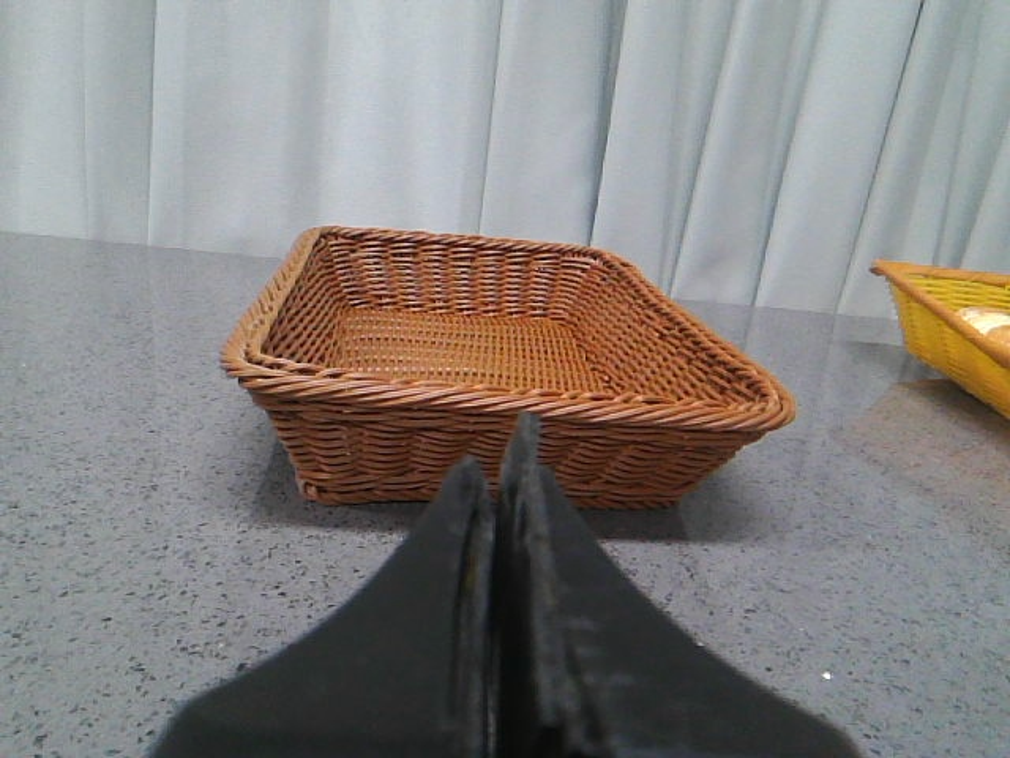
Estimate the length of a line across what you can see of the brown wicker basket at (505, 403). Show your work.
True span: about 24.1 cm
Edges: (221, 363), (767, 372)
Apparent span = sqrt((767 - 221)^2 + (372 - 363)^2) = 546 px
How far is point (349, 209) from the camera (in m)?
0.76
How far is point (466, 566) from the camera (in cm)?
8.9
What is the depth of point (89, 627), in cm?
24.5
